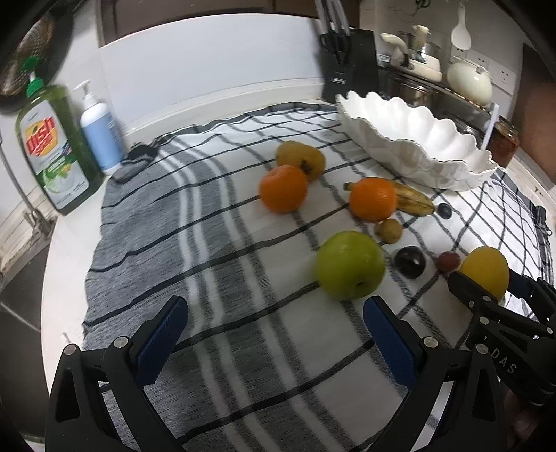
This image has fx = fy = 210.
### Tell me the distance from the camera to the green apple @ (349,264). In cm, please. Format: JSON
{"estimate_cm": 12.2}

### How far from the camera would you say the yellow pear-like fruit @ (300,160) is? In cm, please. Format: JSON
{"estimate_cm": 21.6}

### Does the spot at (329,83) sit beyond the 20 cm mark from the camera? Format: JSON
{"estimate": true}

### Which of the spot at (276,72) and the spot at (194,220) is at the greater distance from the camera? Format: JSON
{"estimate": "spot at (276,72)"}

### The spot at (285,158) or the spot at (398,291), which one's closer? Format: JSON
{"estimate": "spot at (398,291)"}

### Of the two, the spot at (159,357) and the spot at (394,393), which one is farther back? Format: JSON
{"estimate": "spot at (394,393)"}

